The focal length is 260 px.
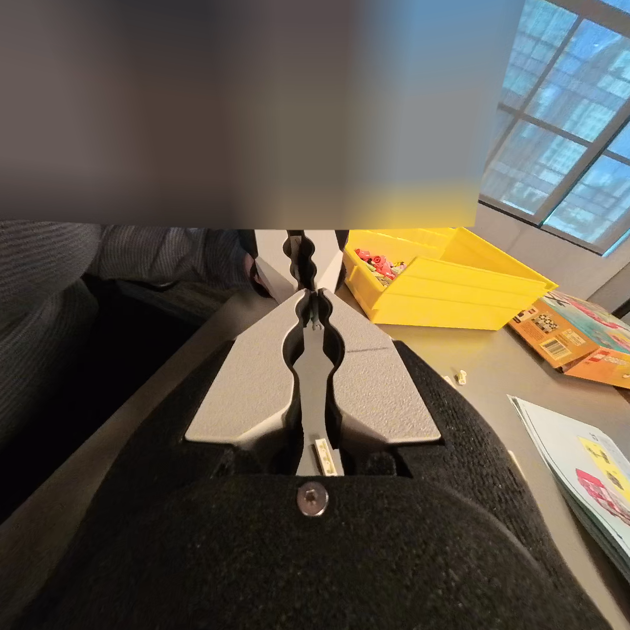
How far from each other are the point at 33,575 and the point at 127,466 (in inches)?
4.26

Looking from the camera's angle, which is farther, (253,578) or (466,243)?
(466,243)

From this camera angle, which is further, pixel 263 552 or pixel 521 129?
pixel 521 129

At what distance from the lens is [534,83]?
215.6cm

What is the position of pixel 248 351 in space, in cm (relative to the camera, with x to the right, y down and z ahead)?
(-2.3, 1.3, 9.2)

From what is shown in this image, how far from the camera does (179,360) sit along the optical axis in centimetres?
20.1

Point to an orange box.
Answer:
(572, 337)

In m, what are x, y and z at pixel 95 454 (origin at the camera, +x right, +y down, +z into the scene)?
(-0.117, 0.074, 0.141)

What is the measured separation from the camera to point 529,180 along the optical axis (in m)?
2.490

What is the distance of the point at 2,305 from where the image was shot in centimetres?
16.2

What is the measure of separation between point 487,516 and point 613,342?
52.9 cm

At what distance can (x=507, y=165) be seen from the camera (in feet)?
8.082

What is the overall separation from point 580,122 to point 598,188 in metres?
0.622

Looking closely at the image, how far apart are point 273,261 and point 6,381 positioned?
202mm

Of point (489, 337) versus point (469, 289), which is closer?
point (469, 289)

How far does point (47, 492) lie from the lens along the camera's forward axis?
0.124 meters

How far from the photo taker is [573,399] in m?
0.353

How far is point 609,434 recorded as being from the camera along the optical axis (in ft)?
1.031
